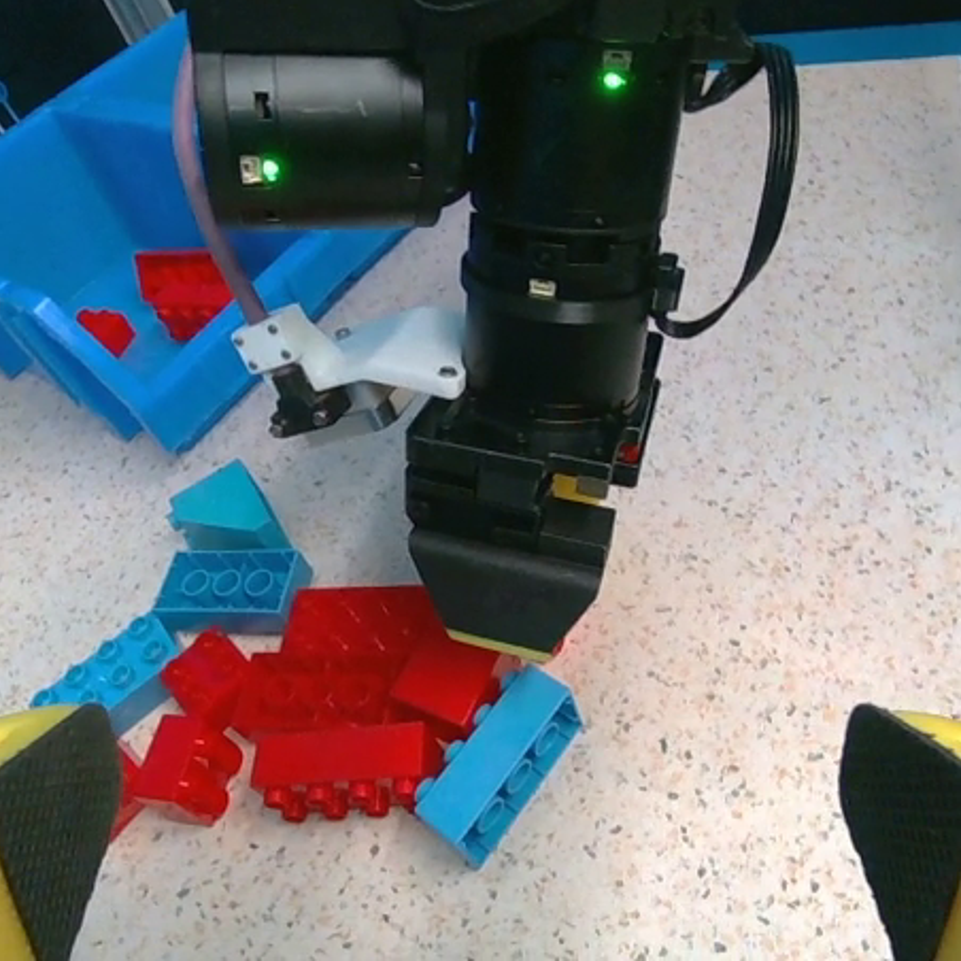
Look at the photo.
Check the length of the blue brick at (521, 736). I need it in cm.
6.3
